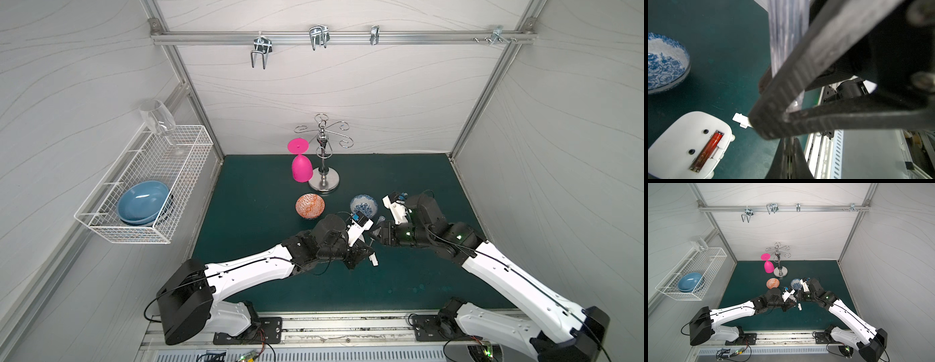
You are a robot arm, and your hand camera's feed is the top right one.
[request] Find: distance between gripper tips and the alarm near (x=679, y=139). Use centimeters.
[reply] 18.6 centimeters
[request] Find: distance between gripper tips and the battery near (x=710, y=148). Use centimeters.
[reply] 16.0 centimeters
